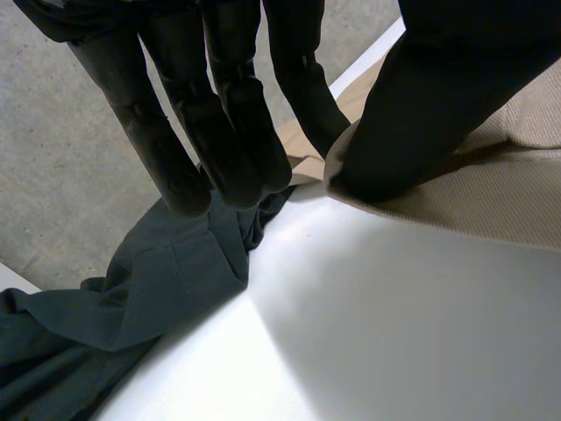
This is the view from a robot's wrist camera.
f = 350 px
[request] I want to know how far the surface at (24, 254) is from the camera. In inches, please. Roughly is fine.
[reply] 21 in.
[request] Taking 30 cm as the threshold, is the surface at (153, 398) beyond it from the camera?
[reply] Nope.
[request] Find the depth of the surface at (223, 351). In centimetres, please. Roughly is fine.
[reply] 20 cm.
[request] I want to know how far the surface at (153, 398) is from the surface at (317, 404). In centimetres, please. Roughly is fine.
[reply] 13 cm.
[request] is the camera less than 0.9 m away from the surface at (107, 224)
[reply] Yep.
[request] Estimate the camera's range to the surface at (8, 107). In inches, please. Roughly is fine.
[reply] 19 in.
